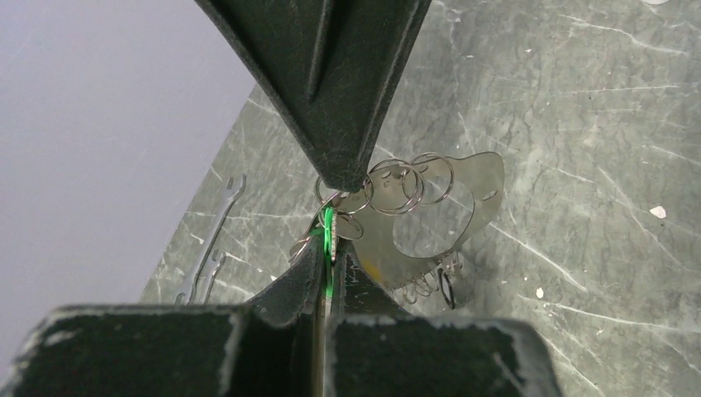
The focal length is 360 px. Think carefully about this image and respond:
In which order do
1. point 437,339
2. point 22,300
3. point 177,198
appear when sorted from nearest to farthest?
1. point 437,339
2. point 22,300
3. point 177,198

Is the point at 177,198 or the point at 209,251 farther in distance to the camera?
the point at 177,198

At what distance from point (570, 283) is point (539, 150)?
129 millimetres

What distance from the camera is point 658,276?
0.26m

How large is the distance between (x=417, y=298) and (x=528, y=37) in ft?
1.04

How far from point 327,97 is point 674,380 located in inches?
11.40

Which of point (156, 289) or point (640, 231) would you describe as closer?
point (640, 231)

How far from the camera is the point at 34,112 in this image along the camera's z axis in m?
0.47

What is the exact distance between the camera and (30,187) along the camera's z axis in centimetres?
48.0

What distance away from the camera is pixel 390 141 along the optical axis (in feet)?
1.47

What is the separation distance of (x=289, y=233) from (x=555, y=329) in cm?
31.7

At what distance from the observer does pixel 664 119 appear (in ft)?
0.97

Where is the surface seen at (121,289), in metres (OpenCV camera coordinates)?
(-0.379, 0.148, 0.587)

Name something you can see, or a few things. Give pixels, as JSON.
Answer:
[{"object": "keys", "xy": [328, 224]}]

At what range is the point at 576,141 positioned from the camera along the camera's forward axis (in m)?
0.33

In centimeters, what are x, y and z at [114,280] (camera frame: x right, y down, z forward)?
(-38.3, 13.0, 57.7)

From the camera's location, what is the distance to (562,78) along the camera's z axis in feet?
1.17

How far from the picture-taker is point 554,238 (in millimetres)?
301
